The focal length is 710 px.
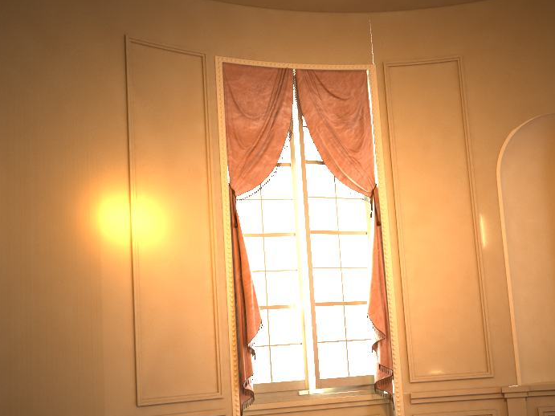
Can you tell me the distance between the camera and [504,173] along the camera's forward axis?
618 centimetres

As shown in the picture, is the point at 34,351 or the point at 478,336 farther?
the point at 478,336

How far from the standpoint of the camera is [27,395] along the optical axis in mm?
4560

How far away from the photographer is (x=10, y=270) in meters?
4.64

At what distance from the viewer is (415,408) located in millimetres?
5754

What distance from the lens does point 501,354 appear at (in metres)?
5.75

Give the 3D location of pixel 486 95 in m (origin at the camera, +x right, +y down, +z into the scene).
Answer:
(1.82, -0.98, 6.20)

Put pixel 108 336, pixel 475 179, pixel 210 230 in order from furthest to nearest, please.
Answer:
1. pixel 475 179
2. pixel 210 230
3. pixel 108 336

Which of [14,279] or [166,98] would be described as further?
[166,98]

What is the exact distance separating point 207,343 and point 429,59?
3137 mm

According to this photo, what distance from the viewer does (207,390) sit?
5410 millimetres

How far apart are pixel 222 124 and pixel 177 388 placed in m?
2.16

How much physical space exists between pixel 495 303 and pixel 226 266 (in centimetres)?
227

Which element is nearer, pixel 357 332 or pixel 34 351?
pixel 34 351

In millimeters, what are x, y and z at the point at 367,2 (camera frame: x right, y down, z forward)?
(789, -1789, 6321)

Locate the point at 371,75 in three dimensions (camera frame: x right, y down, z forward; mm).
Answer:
(835, -1164, 6364)

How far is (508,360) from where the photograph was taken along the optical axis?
5724mm

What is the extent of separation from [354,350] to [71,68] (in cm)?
316

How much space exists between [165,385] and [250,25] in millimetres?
3113

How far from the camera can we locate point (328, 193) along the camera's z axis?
6255 millimetres

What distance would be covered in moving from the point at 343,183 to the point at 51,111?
7.96 ft

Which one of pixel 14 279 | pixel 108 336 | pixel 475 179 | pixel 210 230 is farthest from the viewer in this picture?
pixel 475 179

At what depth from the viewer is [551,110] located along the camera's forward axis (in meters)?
5.98
